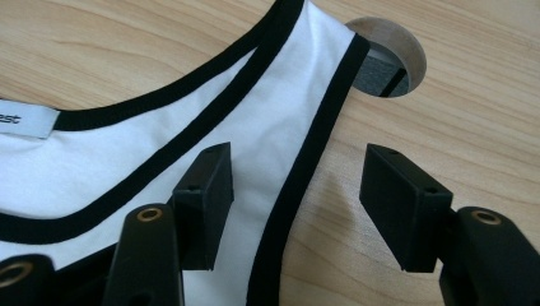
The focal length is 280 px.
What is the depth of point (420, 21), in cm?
15.1
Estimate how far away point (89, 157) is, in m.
0.114
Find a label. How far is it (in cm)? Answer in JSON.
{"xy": [27, 119], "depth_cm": 11.5}
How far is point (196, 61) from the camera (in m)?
0.133
